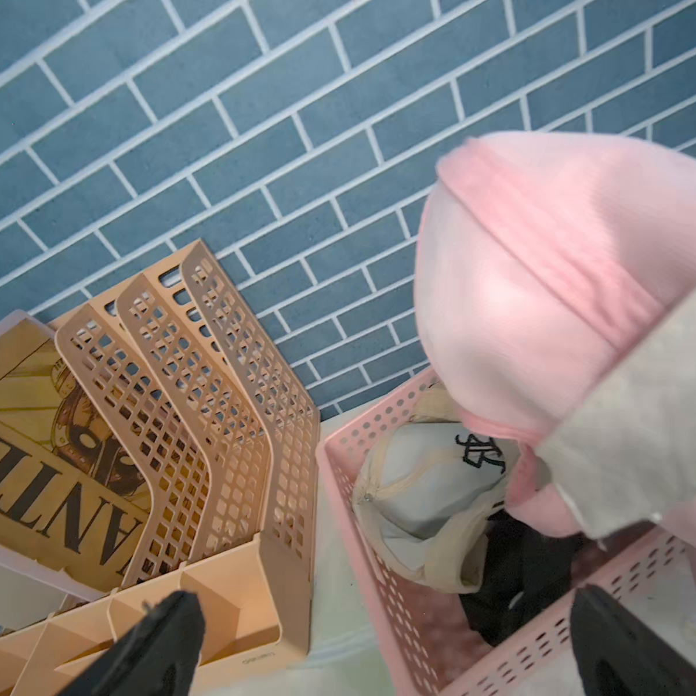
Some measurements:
Whether the pink basket seen at x=438, y=656 is to the gripper's right.
Answer: yes
How far forward must the end effector still travel before its fingertips draw level with the pink basket seen at x=438, y=656? In mm, please.
Answer: 117
Along the hand's up/down axis, how far is the pink basket seen at x=438, y=656 from the gripper's pointing line? In mm, please.
Answer: down by 234
